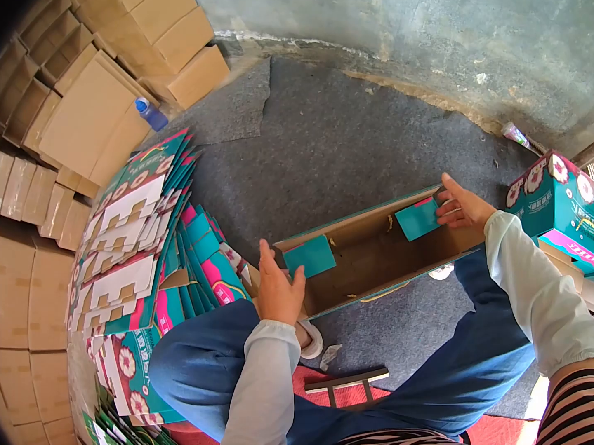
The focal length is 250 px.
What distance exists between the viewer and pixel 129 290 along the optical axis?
50.2 centimetres

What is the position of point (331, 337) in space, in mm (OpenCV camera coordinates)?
(88, 321, 658)

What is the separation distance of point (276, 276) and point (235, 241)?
43.6 centimetres

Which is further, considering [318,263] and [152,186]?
[152,186]

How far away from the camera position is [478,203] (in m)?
0.325

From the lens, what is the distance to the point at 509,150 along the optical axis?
0.663 m

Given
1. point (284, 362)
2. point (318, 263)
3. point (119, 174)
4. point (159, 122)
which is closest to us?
point (284, 362)

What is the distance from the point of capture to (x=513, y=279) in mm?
249

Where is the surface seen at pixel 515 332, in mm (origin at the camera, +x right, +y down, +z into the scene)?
(302, 154, 233)

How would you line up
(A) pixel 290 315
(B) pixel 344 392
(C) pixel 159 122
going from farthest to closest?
(C) pixel 159 122, (B) pixel 344 392, (A) pixel 290 315

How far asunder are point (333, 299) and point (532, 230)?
59.5 cm

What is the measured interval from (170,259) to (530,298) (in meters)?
0.693

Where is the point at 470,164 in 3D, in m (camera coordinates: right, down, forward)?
(0.588, -0.215, 0.713)

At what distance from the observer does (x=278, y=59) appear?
3.106 ft

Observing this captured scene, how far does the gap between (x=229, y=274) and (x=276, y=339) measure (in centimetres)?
38.8

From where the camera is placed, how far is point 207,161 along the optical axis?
2.909 ft

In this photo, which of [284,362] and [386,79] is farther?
[386,79]

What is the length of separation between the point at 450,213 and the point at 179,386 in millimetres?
548

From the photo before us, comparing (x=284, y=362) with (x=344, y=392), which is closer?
(x=284, y=362)

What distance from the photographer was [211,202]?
84.8 cm

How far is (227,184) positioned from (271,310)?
0.589 m

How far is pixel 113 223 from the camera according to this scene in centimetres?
64.7

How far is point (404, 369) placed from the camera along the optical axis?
23.01 inches
